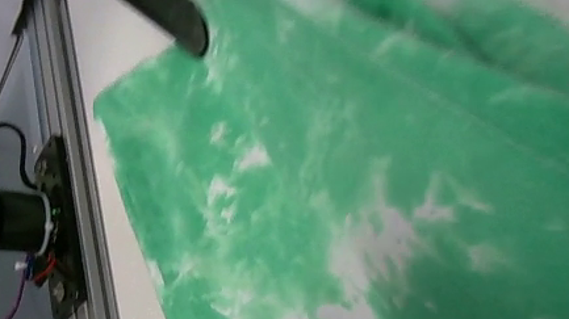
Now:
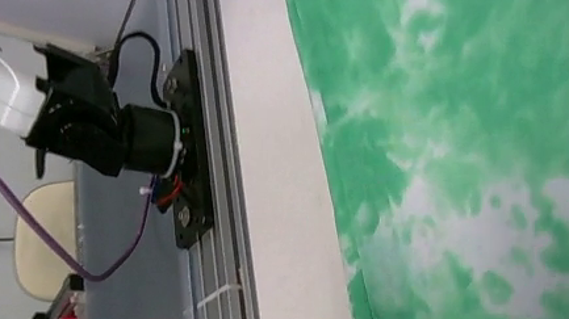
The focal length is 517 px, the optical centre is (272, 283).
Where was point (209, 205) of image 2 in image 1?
[81, 280]
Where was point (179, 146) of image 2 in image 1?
[50, 226]
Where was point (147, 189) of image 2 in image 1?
[23, 264]
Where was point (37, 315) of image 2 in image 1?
out of view
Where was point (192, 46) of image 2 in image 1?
[60, 133]
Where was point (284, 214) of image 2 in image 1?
[146, 291]
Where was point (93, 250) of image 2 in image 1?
out of view
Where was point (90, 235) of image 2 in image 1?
out of view
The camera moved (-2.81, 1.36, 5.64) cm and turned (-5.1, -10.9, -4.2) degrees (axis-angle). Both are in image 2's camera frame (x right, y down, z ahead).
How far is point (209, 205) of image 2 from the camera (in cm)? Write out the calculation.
In image 1: (81, 280)
Lens distortion: small
Corrected for the turn = (81, 280) rotated by (5.1, 10.9, 4.2) degrees = (188, 225)
Disparity in x = 188 − 209 = -21 px
Pixels from centre = 188 − 272 = -84 px
Depth = (focal length × move right − pixels from centre × move ahead) / disparity = (517 × (-2.81) − (-84) × 5.64) / (-21) = (-1452.77 − (-473.76)) / (-21) = -979.01 / (-21) = 46.6 cm
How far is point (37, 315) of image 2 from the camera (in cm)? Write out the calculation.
In image 1: out of view, so can't triangulate
Depth by eye ≈ 112.1 cm
